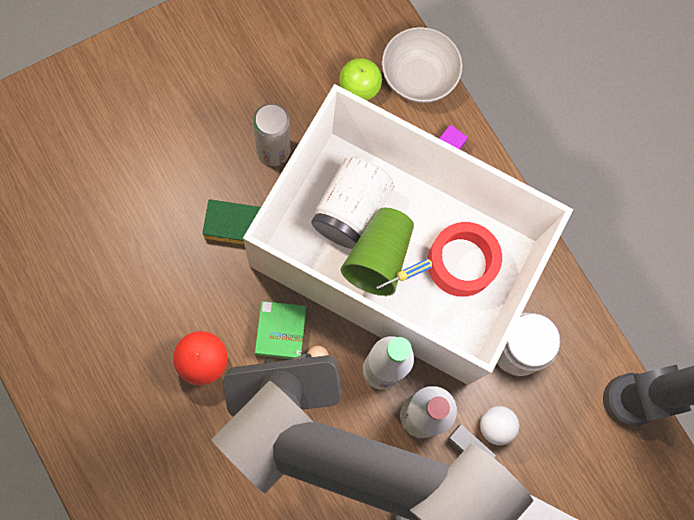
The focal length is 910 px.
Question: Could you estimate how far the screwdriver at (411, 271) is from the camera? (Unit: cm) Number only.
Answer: 129

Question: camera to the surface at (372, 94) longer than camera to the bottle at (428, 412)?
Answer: yes

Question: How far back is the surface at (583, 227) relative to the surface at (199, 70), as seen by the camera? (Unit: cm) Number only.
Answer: 81

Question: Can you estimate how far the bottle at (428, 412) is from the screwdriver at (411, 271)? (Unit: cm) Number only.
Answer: 21

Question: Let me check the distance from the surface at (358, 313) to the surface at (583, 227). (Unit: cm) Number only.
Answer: 114

